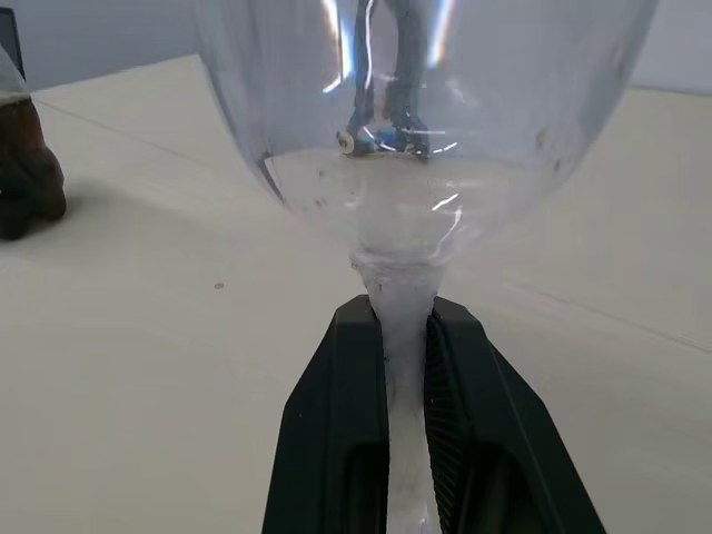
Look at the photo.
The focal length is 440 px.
Between the point at (563,448) and the point at (81,196), the one that comes first in depth is the point at (563,448).
Between the point at (563,448) and the point at (443,496), the distance is 20 millimeters.
The distance between the lens and the point at (473,348) is 73 millimeters.
The 3D distance between the point at (81,196) and the point at (473,348) comes to 318 millimeters.
Seen from the camera, the point at (445,365) lies at a depth of 70 millimeters.
The point at (485,353) appears at a camera distance of 72 millimeters.
